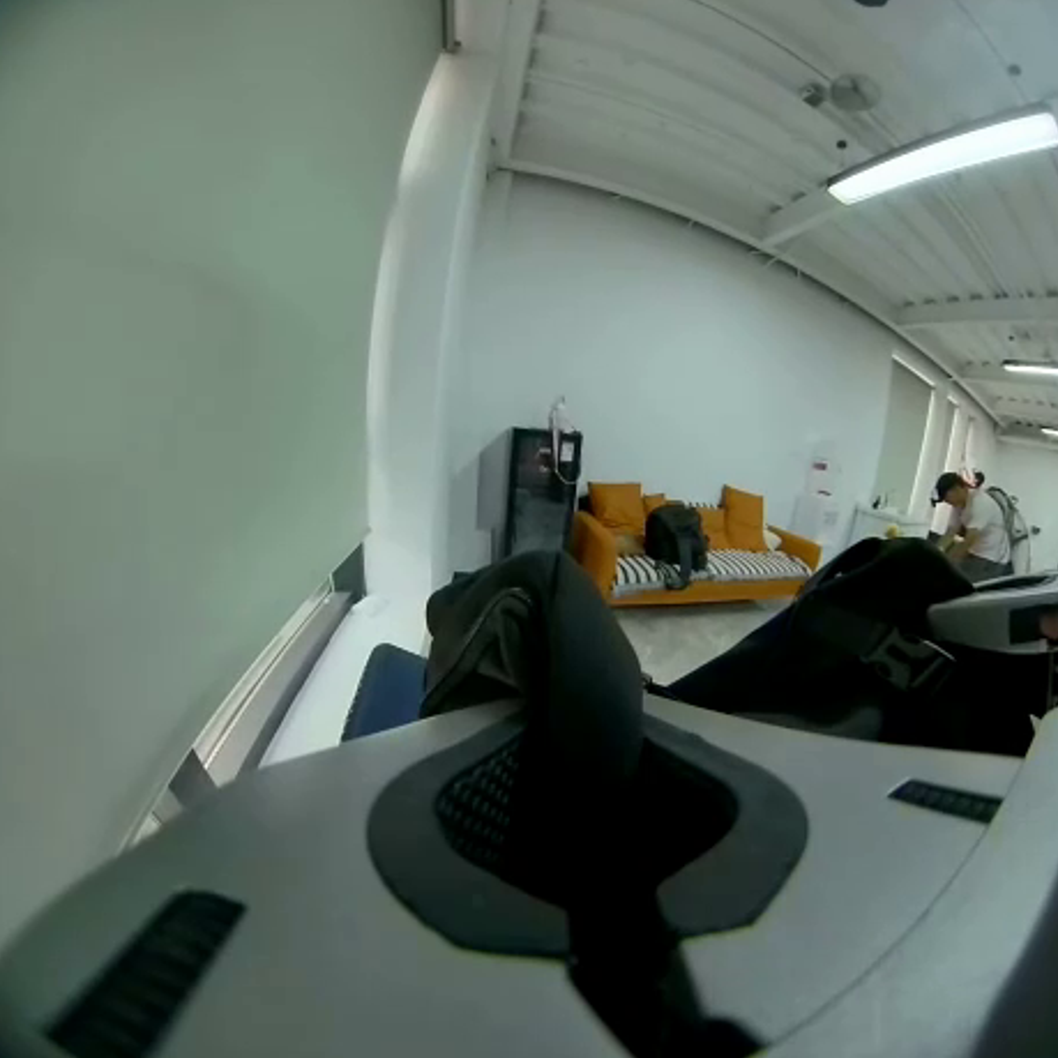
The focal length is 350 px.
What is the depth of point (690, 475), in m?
2.374
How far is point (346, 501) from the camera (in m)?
0.861
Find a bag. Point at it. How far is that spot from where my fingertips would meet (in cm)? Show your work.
Where the fingertips would meet: at (589, 682), depth ≈ 11.0 cm
Bag: at (674, 526), depth ≈ 183.1 cm
Ahead = object depth − fingertip depth = 183.1 − 11.0 = 172.1 cm
Right of the fingertips ≈ 57.8 cm
Down from the fingertips ≈ -3.1 cm
Straight-line distance = √(ahead² + right² + down²) = √(172.1² + 57.8² + (-3.1)²) = 181.6 cm
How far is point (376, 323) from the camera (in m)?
0.905
